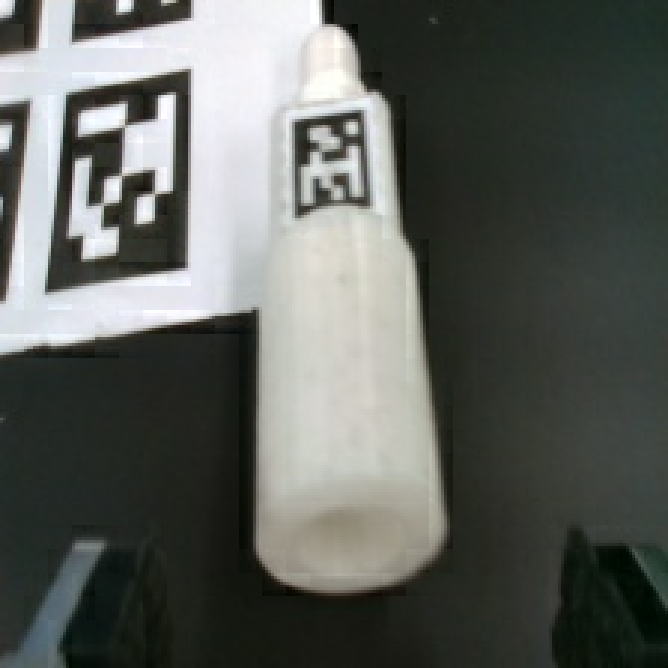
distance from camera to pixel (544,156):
15.8 cm.
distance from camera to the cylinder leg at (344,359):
9.9 cm.
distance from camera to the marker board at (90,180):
16.8 cm.
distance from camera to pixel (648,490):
13.2 cm.
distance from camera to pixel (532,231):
15.2 cm.
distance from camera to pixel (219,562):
13.5 cm.
